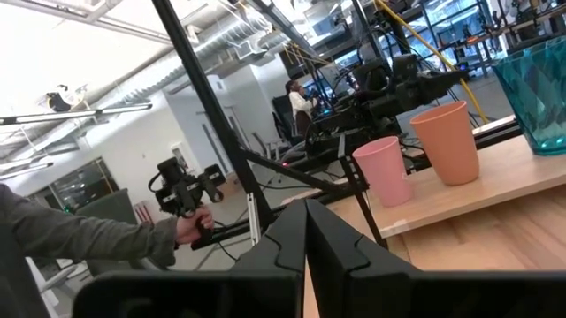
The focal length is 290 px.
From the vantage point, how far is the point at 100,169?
4577 millimetres

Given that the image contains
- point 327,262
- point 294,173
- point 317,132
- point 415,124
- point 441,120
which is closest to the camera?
point 327,262

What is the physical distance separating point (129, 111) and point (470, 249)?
5084 mm

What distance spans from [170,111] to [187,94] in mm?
468

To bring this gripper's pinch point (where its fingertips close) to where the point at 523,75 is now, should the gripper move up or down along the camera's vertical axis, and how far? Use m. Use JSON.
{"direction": "up", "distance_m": 0.142}

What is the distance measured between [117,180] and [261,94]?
2778 millimetres

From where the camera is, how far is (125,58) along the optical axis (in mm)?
4219

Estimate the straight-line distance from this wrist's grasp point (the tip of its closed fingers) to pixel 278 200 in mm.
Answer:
864

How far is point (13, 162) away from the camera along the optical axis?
4.371 meters

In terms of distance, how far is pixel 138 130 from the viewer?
15.140 ft

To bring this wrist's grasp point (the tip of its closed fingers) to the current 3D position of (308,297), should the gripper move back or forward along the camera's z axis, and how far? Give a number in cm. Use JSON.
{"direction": "forward", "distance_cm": 33.5}

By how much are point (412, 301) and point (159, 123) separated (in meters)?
5.079

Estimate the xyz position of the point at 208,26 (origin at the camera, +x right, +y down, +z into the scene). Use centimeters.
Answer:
(-117.8, -216.9, 458.4)

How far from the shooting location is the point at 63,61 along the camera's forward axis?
11.869 feet

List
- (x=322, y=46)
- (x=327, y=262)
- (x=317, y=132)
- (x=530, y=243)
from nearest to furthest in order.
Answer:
1. (x=327, y=262)
2. (x=530, y=243)
3. (x=317, y=132)
4. (x=322, y=46)

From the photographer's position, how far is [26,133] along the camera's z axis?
434.4cm

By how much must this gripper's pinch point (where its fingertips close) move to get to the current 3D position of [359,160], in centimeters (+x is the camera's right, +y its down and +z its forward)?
(12.4, -2.1, 38.6)

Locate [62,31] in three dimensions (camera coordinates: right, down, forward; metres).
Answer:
(-2.470, -1.473, 3.201)

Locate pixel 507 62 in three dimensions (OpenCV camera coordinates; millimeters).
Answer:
(328, -145, 413)

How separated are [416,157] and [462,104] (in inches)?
12.07

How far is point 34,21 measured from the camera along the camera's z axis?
9.619 feet

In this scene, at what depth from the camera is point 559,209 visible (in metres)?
0.381

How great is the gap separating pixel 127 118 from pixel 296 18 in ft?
10.651

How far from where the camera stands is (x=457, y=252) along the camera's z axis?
391 millimetres

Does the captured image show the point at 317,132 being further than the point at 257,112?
No

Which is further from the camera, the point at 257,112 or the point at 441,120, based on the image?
the point at 257,112

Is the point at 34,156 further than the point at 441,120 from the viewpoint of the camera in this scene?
Yes
